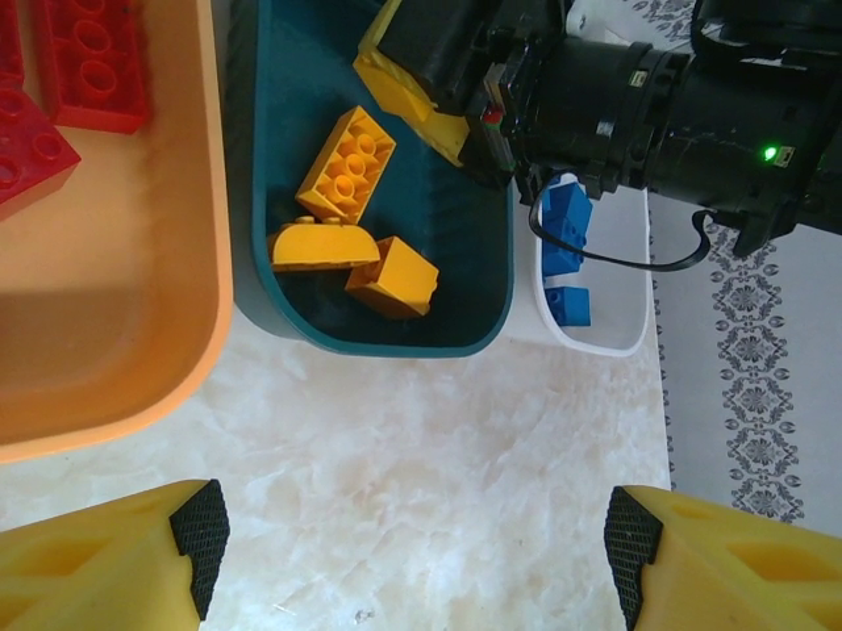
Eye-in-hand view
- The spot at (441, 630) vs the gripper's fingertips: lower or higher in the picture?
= lower
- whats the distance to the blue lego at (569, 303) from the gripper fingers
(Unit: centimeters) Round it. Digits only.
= 34
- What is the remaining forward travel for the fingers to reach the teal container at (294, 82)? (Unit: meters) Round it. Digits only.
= 0.25
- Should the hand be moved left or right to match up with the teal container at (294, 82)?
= left
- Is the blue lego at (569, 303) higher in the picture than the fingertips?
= yes
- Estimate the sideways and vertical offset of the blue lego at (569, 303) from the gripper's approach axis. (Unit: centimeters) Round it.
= right by 12, down by 10
